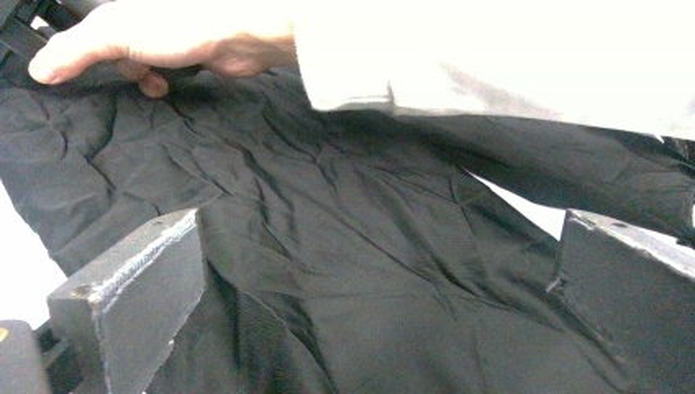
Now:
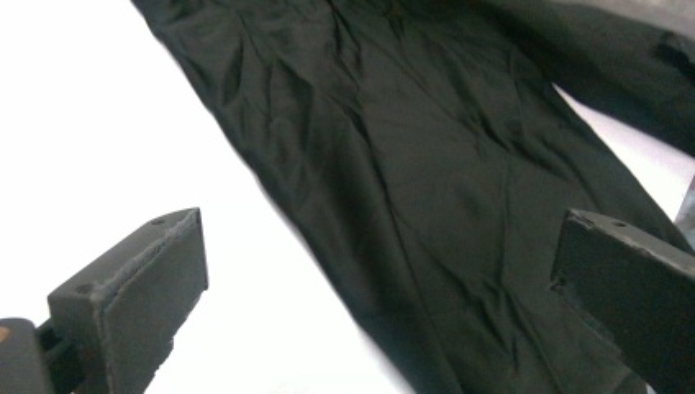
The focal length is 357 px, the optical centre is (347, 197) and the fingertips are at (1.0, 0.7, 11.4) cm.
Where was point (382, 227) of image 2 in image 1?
out of view
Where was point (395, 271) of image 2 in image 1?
out of view
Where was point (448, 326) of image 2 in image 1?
out of view
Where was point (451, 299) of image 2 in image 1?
out of view
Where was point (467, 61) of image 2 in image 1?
[408, 195]
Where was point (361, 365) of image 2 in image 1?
out of view
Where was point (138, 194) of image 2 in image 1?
out of view
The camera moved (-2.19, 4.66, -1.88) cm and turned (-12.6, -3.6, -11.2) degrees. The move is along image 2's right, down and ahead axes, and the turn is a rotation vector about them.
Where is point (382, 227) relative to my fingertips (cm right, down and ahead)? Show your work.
In image 1: out of view, so can't triangulate
Estimated depth ≈ 14.2 cm
Right of the camera = (x - centre x) · depth / focal length = (382 - 347) · 14.2 / 357 = 1.4 cm
Down from the camera = (y - centre y) · depth / focal length = (227 - 197) · 14.2 / 357 = 1.2 cm
Offset = (right, down, depth) - fingertips = (1.4, 1.2, 14.2) - (1.0, 0.7, 11.4) = (0.4, 0.5, 2.8) cm
Between the fingers? no
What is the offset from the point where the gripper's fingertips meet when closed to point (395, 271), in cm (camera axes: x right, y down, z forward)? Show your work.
In image 1: out of view, so can't triangulate
Estimated depth ≈ 13.4 cm
Right of the camera = (x - centre x) · depth / focal length = (395 - 347) · 13.4 / 357 = 1.8 cm
Down from the camera = (y - centre y) · depth / focal length = (271 - 197) · 13.4 / 357 = 2.8 cm
Offset = (right, down, depth) - fingertips = (1.8, 2.8, 13.4) - (1.0, 0.7, 11.4) = (0.8, 2.1, 2.0) cm
Between the fingers? no
